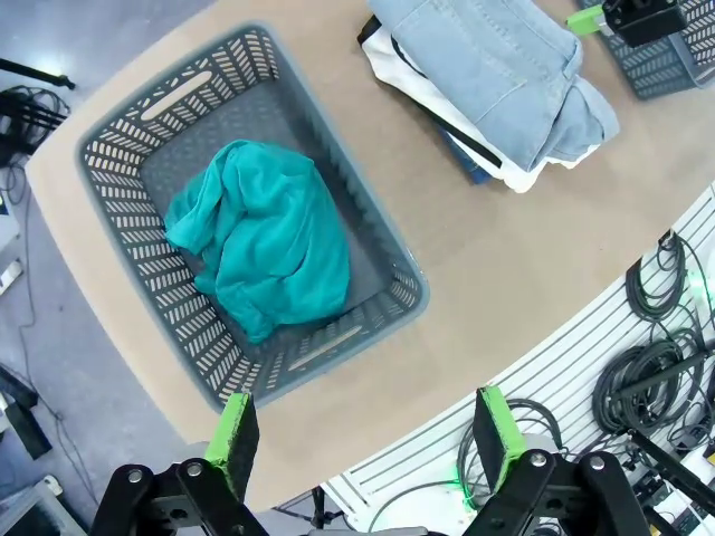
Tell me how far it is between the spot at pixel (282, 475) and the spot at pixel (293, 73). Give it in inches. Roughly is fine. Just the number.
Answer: 19
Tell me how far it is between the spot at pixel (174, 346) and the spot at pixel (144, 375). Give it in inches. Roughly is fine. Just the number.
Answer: 7
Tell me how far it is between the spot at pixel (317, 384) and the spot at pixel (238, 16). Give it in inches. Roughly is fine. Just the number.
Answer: 18
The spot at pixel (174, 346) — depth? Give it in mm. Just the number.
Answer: 332
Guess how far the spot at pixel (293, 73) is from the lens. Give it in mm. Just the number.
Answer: 314
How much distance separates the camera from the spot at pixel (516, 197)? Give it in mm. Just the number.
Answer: 459
